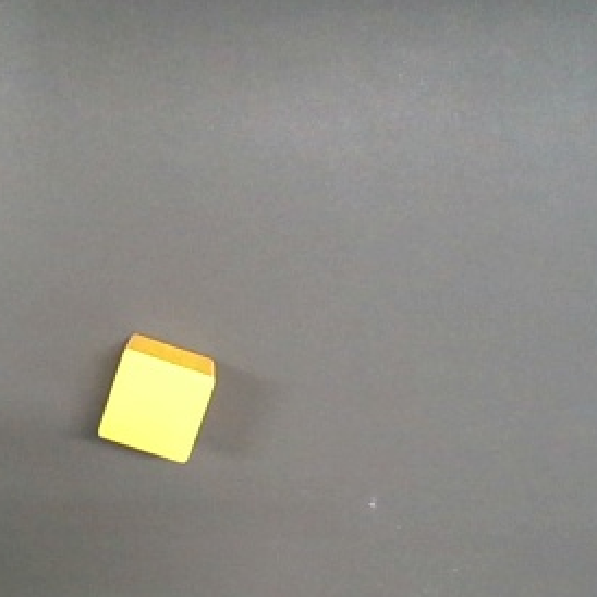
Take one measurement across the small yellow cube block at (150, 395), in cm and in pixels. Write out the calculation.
Real size ≈ 4.9 cm
Endpoints: (115, 384), (204, 414)
Size in pixels = √((204 - 115)² + (414 - 384)²) = 94 px
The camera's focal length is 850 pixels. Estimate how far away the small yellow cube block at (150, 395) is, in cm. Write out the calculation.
Depth = focal length × real size / size in pixels = 850 × 4.9 / 94 = 44.3 cm
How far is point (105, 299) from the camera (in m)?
0.482
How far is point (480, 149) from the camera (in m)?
0.462
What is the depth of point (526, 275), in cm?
47.9
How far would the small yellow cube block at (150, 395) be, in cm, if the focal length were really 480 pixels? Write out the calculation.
Depth = focal length × real size / size in pixels = 480 × 4.9 / 94 = 25.0 cm
